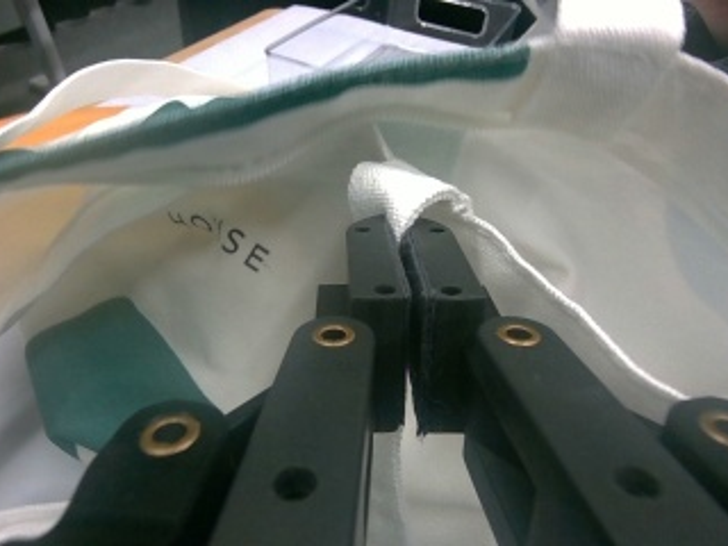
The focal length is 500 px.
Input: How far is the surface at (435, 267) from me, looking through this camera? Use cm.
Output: ~9.1 cm
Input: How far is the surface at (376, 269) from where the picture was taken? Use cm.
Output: ~9.1 cm
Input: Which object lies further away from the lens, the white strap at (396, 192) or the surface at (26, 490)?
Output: The surface at (26, 490)
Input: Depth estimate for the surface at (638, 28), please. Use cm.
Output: ~11.0 cm
